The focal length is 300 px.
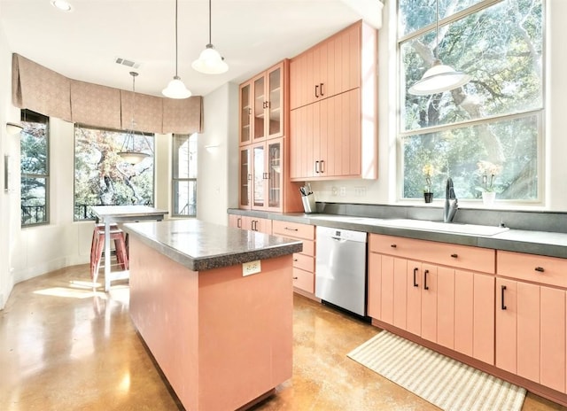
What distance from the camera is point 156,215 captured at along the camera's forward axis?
12.1 ft

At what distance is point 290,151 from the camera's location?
377 centimetres

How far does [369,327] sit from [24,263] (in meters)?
4.31

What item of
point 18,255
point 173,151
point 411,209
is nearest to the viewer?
point 411,209

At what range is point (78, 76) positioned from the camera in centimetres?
423

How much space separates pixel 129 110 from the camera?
485cm

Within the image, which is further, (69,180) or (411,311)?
(69,180)

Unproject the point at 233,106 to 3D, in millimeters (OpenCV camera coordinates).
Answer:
(-765, -1511, 4582)

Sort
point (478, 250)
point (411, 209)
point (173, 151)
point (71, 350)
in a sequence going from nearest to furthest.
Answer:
point (478, 250)
point (71, 350)
point (411, 209)
point (173, 151)

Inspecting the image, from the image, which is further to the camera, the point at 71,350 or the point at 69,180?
the point at 69,180

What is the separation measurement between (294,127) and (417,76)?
1427 millimetres

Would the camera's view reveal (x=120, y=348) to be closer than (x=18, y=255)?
Yes

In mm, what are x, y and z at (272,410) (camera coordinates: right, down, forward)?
(-59, 1101, 1608)

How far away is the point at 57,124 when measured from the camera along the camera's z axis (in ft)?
14.5

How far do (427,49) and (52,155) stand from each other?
507 centimetres

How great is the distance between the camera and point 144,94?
499 cm

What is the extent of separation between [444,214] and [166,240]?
2180 mm

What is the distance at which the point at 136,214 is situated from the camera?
3.51 metres

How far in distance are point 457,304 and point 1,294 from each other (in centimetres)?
406

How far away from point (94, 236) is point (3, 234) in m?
1.06

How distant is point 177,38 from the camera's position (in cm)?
324

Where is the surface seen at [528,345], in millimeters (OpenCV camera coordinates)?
(1386, 789, 1695)

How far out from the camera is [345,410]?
1.61m
